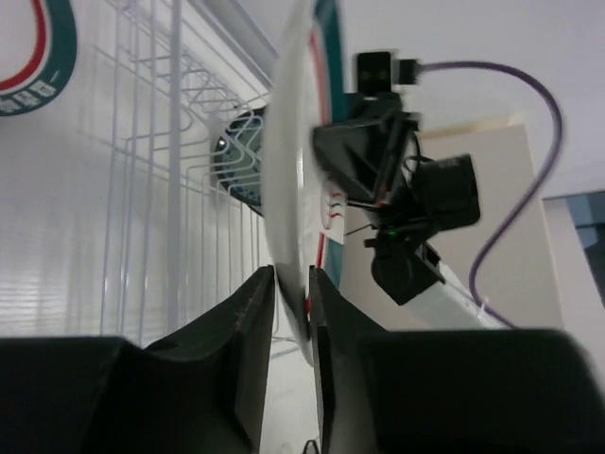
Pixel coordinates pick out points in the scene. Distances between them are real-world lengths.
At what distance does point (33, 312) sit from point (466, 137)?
1.10 meters

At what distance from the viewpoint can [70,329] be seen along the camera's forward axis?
0.31 meters

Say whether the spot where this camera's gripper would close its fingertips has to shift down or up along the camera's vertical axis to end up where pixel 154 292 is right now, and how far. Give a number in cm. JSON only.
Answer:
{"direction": "down", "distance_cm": 5.2}

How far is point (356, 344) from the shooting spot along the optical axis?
0.03 meters

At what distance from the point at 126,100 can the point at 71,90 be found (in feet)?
0.21

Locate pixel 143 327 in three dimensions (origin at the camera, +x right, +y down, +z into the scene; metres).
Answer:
(-0.166, 0.102, 0.376)

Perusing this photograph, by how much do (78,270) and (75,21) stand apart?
8.65 inches

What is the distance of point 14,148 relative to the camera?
28.6 cm

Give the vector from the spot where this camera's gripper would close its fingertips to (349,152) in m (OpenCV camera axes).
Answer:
(0.038, -0.072, 0.117)

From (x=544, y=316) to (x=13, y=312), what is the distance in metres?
0.99

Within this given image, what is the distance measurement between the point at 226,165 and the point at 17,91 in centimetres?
26.0

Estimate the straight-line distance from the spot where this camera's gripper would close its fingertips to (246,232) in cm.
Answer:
44.9

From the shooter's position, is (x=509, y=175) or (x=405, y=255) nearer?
(x=405, y=255)

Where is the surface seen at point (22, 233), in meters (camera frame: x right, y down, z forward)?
(-0.218, 0.004, 0.282)

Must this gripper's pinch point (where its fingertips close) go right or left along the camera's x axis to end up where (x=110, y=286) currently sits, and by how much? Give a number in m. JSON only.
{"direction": "left", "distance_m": 0.180}

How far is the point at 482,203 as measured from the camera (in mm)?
1009

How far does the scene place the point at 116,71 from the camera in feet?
1.26

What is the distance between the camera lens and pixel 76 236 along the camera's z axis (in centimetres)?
32.4

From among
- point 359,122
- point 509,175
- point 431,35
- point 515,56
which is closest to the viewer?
point 359,122

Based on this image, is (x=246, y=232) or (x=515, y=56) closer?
(x=246, y=232)

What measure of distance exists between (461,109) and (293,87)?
0.98 m

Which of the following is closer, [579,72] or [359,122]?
[359,122]

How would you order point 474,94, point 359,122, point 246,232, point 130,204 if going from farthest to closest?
point 474,94, point 246,232, point 130,204, point 359,122

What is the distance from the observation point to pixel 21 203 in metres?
0.28

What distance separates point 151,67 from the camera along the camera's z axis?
435 millimetres

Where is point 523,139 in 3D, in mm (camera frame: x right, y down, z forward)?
(594, -240, 1005)

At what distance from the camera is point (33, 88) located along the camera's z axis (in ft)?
0.95
